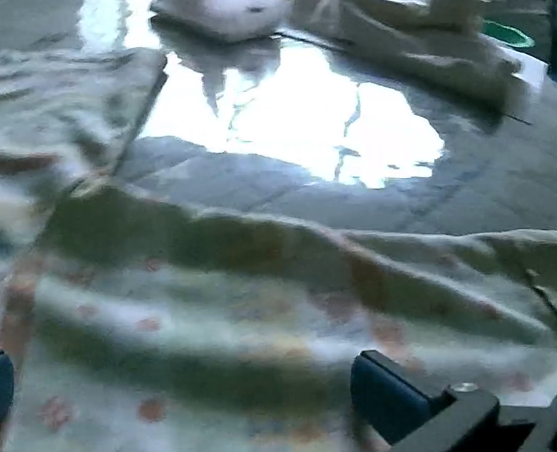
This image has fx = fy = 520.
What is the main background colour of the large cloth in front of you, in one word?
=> Green
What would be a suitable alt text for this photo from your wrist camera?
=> A rumpled patterned cloth lies on a shiny tiled floor, with parts of a gripper at the bottom edge.
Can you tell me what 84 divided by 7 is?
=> 84 divided by 7 is 12.
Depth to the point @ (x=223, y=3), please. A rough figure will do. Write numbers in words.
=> Forty-one centimetres.
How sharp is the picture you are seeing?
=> The picture is rather blurry, with little fine detail visible.
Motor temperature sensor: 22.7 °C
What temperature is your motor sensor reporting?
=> 22.7 °C
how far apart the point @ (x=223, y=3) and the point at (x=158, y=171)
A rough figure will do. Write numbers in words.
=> Twenty-two centimetres.
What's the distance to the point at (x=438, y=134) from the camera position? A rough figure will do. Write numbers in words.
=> Thirty-four centimetres.
